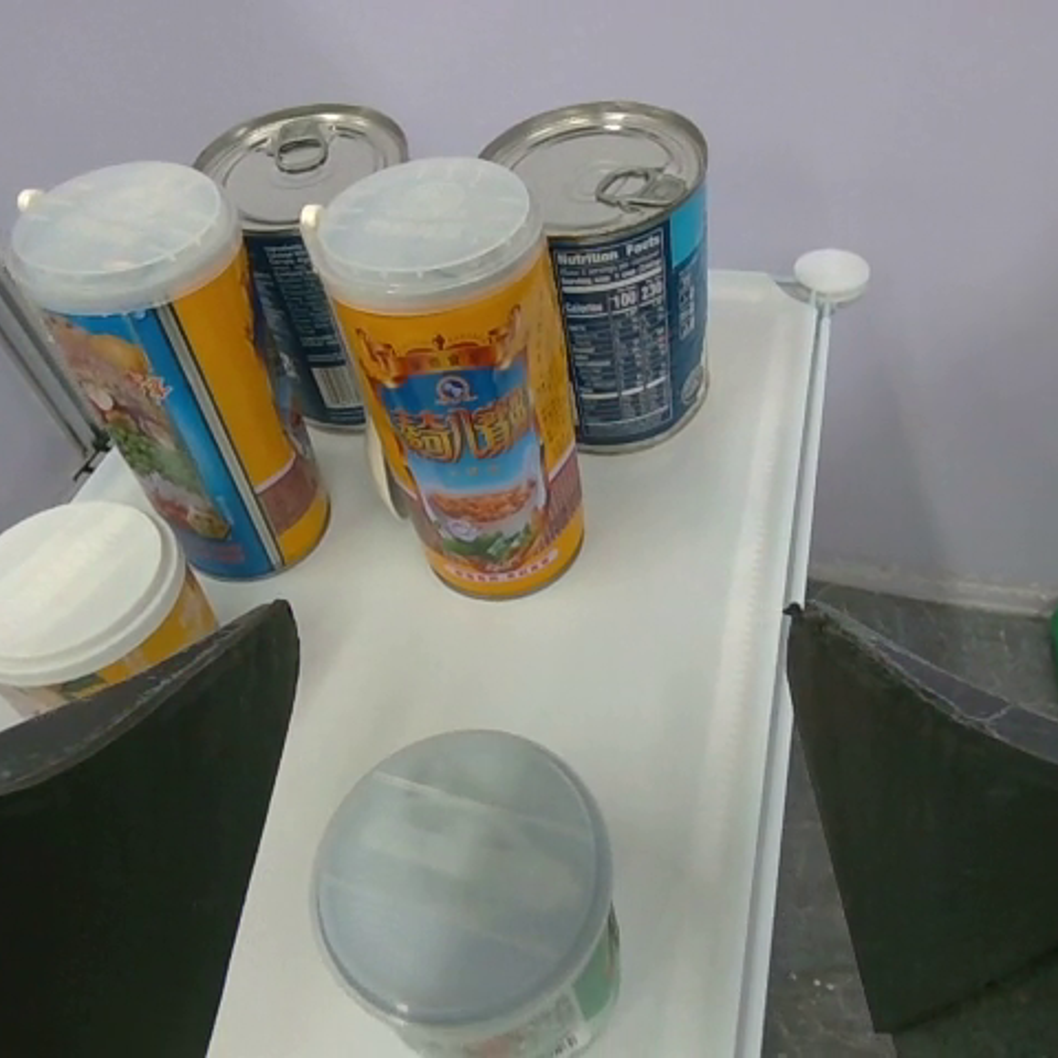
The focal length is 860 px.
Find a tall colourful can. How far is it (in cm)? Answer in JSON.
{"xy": [131, 254], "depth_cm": 24.1}
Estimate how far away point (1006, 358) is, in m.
0.498
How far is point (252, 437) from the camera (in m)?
0.292
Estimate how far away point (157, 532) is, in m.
0.261
